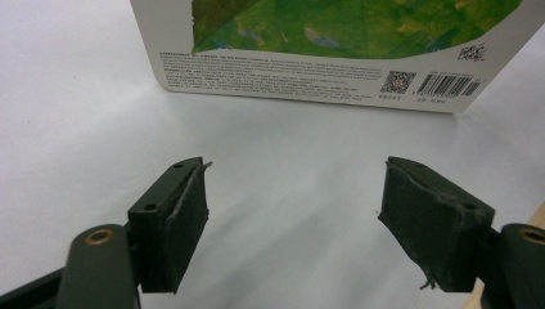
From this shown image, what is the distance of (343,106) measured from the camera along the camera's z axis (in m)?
0.18

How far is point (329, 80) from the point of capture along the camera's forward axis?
0.520 feet

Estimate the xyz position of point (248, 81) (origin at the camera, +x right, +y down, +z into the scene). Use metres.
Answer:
(-0.013, -0.041, 0.159)

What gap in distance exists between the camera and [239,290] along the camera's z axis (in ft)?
0.36

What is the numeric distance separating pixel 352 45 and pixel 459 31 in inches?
1.98

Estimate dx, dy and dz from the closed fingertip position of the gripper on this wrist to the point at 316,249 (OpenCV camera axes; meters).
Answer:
(0.009, 0.035, 0.010)

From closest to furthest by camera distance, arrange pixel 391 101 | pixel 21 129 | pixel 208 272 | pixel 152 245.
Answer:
pixel 152 245 < pixel 208 272 < pixel 21 129 < pixel 391 101

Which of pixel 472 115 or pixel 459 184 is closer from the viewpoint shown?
pixel 459 184

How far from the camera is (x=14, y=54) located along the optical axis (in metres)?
0.17

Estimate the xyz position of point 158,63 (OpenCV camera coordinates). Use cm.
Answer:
(-6.1, -4.9, 15.0)

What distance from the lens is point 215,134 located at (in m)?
0.15

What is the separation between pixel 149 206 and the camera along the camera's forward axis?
64 millimetres

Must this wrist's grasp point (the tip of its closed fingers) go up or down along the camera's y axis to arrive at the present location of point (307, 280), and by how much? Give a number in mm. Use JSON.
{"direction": "down", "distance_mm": 45}

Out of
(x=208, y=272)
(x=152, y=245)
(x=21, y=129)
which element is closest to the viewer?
(x=152, y=245)

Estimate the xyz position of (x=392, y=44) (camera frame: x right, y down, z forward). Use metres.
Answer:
(0.061, -0.055, 0.139)

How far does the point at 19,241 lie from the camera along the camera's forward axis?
109mm

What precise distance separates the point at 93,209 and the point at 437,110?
7.81 inches

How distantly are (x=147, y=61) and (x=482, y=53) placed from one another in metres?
0.19

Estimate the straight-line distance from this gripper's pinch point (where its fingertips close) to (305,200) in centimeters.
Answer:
2.8

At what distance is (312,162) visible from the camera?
0.486 feet

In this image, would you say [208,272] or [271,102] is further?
[271,102]

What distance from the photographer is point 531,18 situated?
4.98 inches

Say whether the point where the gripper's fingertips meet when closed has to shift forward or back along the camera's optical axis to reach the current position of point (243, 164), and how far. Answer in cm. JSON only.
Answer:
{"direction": "forward", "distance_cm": 3.0}

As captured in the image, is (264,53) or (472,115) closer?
(264,53)

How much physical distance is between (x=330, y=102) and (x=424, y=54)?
0.06 meters

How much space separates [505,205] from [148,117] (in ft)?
0.65

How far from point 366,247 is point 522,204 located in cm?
9.7
